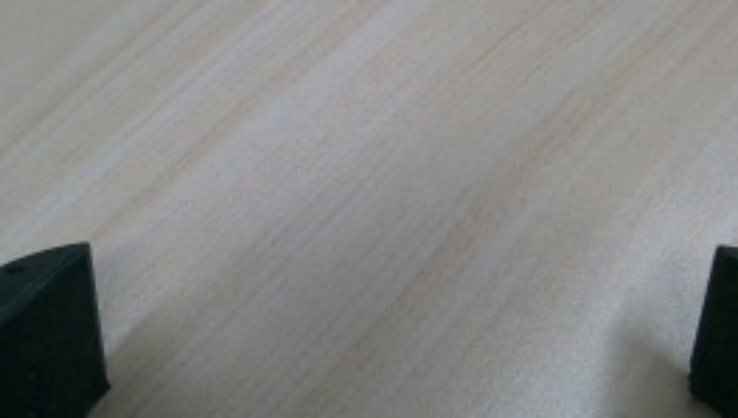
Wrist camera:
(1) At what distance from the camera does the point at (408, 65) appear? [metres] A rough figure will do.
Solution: 0.13
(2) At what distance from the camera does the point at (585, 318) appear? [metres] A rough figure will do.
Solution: 0.10
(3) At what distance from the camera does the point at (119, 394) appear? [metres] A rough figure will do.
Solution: 0.10
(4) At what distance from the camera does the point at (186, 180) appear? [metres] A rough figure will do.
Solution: 0.11
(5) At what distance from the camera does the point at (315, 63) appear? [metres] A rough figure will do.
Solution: 0.13
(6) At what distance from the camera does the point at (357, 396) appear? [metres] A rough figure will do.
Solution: 0.10
